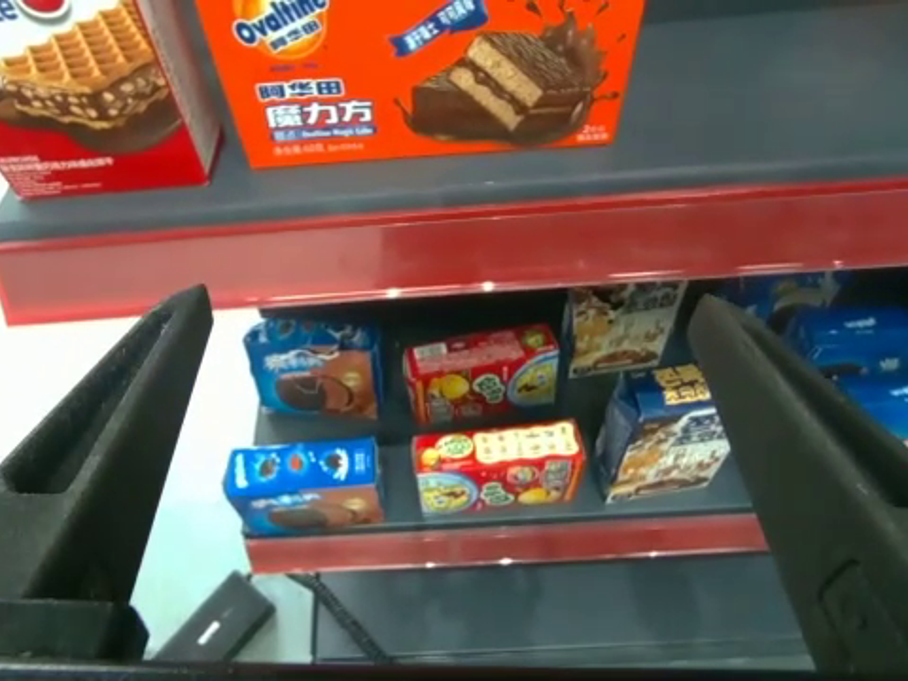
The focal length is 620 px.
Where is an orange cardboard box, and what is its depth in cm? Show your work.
Position in the image: (366, 82)
Endpoints: (224, 84), (627, 84)
Size in pixels = 627 - 224 = 403 px
Physical size ≈ 16.4 cm
Distance = focal length × physical size / size in pixels = 620 × 16.4 / 403 = 25.2 cm
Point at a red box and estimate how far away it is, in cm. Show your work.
Position in the image: (479, 375)
Endpoints: (406, 386), (557, 361)
Size in pixels = √((557 - 406)² + (386 - 361)²) = 153 px
Physical size ≈ 14.6 cm
Distance = focal length × physical size / size in pixels = 620 × 14.6 / 153 = 59.2 cm
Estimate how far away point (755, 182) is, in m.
0.265
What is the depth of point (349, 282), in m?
0.279
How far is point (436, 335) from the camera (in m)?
0.643
